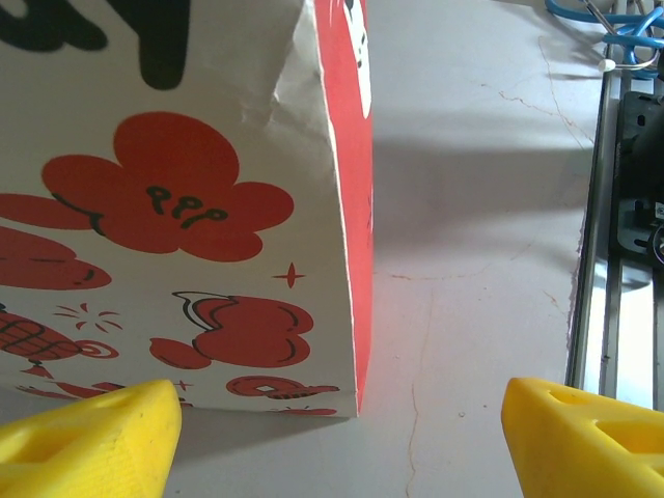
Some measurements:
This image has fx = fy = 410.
[INFO] line length the bag at (x=188, y=208) to the surface at (x=583, y=372): 274 mm
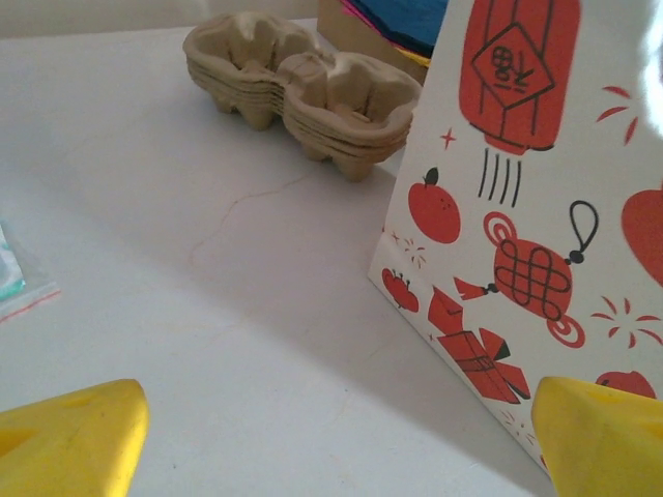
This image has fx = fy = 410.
[INFO] line length the red-and-white paper bag at (x=539, y=207) to the surface at (x=362, y=164): 193 mm
